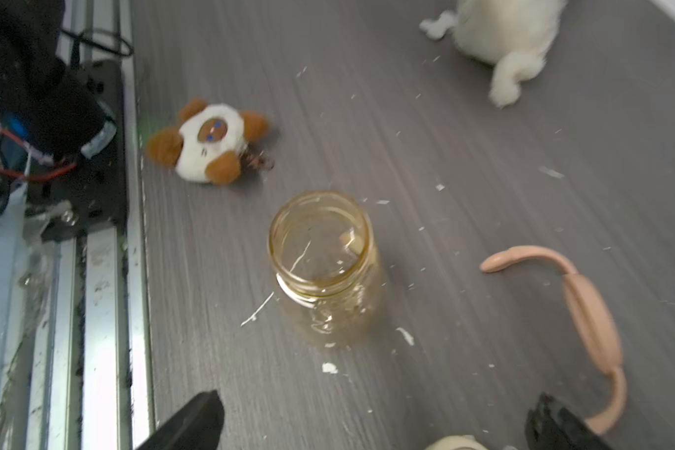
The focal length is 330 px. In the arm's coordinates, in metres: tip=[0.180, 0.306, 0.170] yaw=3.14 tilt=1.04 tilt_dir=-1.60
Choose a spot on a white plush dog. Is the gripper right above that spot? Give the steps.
White plush dog: at (503, 22)
Going straight down, the gripper lands at: (374, 433)
Gap right in the picture: about 0.116 m
Gap up in the picture: about 0.323 m
Picture right, in the arm's axes = (cos(yaw), sin(yaw)) = (cos(3.14), sin(3.14)) = (-1.000, 0.002)
Picture up, in the arm's axes = (-sin(yaw), cos(yaw)) = (-0.002, -1.000)
Move = gap right * picture right + gap up * picture up = 0.116 * (-1.000, 0.002) + 0.323 * (-0.002, -1.000) = (-0.117, -0.323) m
Target = tip + move = (0.180, 0.306) + (-0.117, -0.323) = (0.063, -0.017) m
Distance to move = sqrt((-0.117)^2 + (-0.323)^2) = 0.344 m
Lined up (within 0.02 m)? 0.344 >= 0.02, so no
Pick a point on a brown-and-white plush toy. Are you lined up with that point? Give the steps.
Brown-and-white plush toy: at (202, 148)
Going straight down, the gripper lands at: (374, 433)
Gap right in the picture: about -0.150 m
Gap up in the picture: about 0.189 m
Picture right, in the arm's axes = (cos(yaw), sin(yaw)) = (cos(3.14), sin(3.14)) = (-1.000, 0.002)
Picture up, in the arm's axes = (-sin(yaw), cos(yaw)) = (-0.002, -1.000)
Move = gap right * picture right + gap up * picture up = -0.150 * (-1.000, 0.002) + 0.189 * (-0.002, -1.000) = (0.150, -0.189) m
Target = tip + move = (0.180, 0.306) + (0.150, -0.189) = (0.330, 0.117) m
Distance to move = sqrt(0.150^2 + (-0.189)^2) = 0.241 m
Lined up (within 0.02 m)? 0.241 >= 0.02, so no
